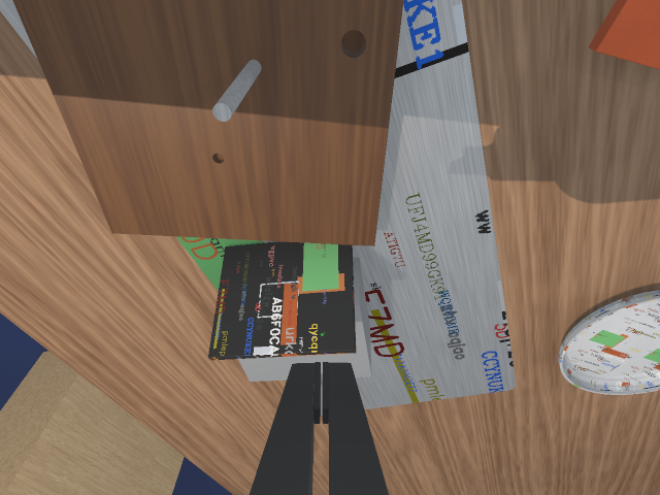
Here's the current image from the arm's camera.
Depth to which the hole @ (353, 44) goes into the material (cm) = 1 cm
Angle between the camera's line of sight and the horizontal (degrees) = 50 degrees
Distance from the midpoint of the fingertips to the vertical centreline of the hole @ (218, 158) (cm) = 7 cm
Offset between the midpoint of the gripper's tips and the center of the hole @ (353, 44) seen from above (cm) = 6 cm
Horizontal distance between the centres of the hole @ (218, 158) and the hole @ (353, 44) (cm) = 10 cm
